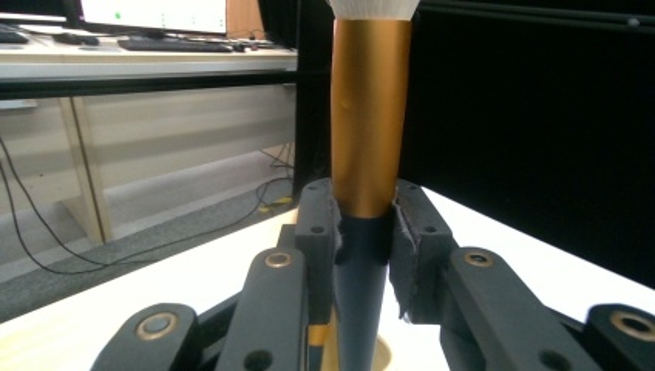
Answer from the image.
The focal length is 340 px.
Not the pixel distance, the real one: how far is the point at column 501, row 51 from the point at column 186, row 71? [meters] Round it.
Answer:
0.84 meters
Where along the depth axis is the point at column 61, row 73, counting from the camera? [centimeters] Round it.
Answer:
76 centimeters
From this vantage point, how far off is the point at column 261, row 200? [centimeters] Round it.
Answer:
184 centimeters
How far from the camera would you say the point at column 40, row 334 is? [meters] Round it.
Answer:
0.31 meters
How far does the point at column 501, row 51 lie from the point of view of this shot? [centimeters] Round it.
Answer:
80 centimeters
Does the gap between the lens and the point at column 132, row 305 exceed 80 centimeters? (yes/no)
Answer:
no
